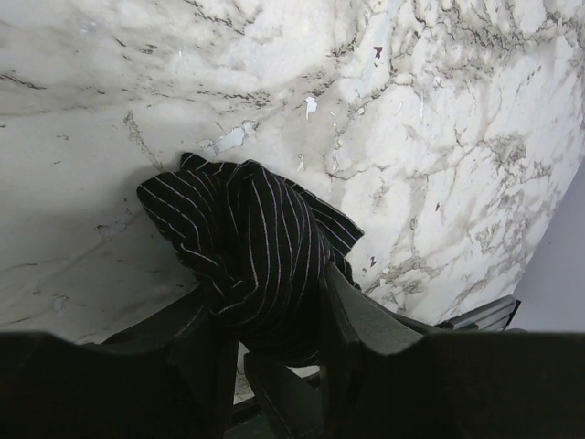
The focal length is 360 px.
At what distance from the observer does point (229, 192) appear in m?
0.13

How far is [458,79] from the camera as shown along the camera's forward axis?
229 millimetres

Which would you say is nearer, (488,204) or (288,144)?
(288,144)

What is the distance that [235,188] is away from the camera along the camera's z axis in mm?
129

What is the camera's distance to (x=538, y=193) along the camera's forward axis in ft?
1.58

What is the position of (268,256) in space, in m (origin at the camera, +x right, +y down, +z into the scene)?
(-0.009, 0.011, 0.118)

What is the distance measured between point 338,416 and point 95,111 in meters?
0.10

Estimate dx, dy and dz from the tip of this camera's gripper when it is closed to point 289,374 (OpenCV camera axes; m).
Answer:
(0.004, 0.054, 0.023)

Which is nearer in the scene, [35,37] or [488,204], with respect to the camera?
[35,37]

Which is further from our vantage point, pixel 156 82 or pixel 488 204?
pixel 488 204

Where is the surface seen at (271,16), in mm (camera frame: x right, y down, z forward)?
(-9, -75, 129)

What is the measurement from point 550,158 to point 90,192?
51.8 cm

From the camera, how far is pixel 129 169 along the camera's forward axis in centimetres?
11.8

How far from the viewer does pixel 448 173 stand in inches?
10.81

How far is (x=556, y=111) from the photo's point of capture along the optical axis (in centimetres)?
38.7

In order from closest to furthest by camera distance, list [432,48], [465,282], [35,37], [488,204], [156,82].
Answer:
[35,37]
[156,82]
[432,48]
[488,204]
[465,282]

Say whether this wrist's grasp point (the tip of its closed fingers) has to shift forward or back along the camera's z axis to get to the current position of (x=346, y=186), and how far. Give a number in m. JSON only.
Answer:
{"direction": "forward", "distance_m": 0.049}

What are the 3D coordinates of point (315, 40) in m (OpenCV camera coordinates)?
(0.008, -0.075, 0.146)

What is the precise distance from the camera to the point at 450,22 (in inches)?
7.84

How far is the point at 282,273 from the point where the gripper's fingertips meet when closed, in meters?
0.03

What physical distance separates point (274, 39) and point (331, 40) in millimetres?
30

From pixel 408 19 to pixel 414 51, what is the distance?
1.8 centimetres

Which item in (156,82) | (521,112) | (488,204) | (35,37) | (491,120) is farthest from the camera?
(488,204)

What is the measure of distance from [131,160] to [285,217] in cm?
5.5

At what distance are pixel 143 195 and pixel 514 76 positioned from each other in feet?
0.98

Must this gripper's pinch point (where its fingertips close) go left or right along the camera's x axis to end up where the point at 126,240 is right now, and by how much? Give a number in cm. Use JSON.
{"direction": "left", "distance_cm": 5.4}

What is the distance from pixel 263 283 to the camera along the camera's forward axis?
0.12 metres
